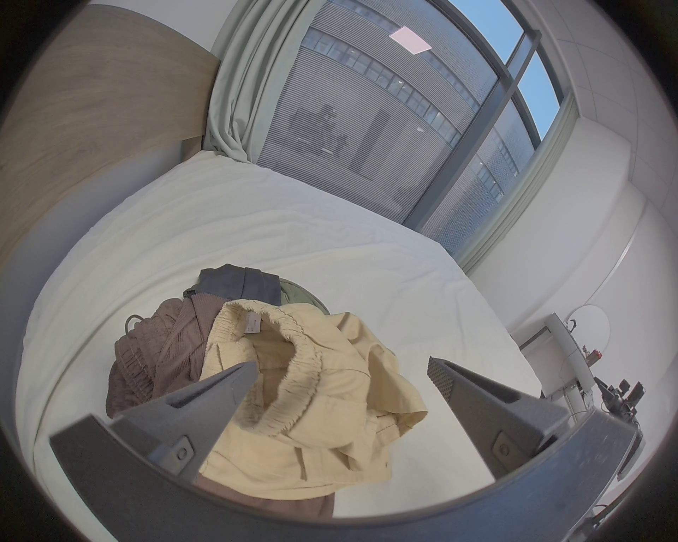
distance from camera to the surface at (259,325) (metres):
0.24
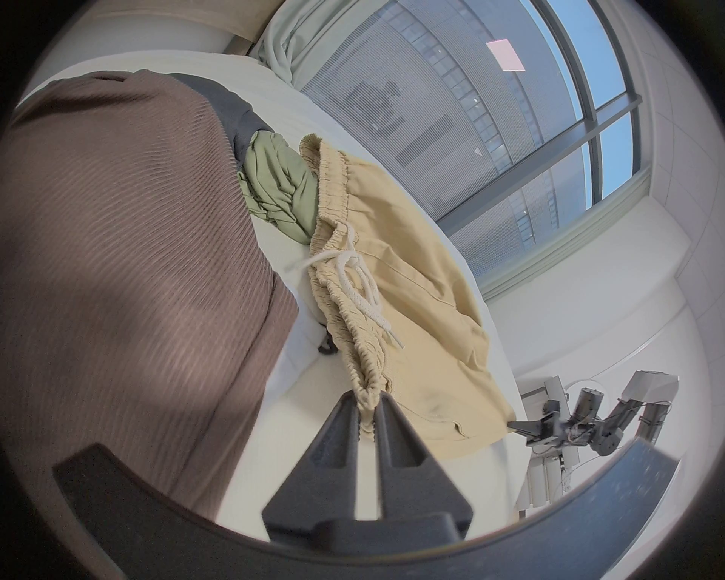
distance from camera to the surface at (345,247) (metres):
0.16
